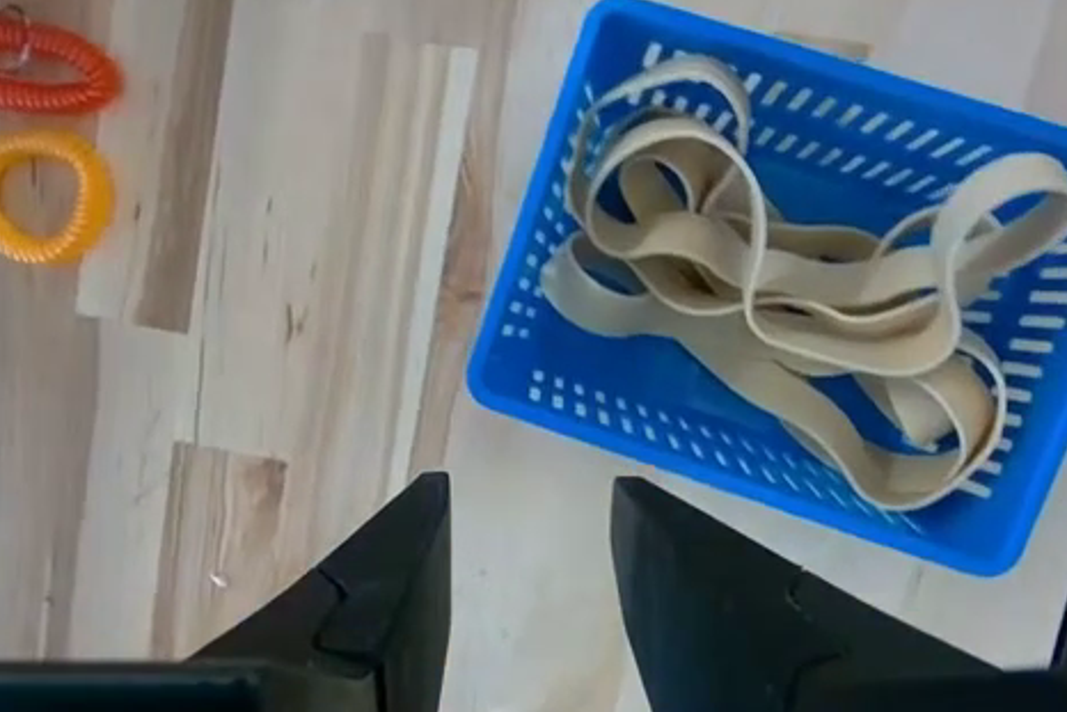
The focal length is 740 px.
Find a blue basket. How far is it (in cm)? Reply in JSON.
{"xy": [868, 140], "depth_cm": 21.0}
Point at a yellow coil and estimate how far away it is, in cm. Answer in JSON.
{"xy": [65, 145], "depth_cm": 26.3}
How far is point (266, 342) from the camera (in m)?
0.268
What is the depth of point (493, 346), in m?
0.204
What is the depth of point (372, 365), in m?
0.265
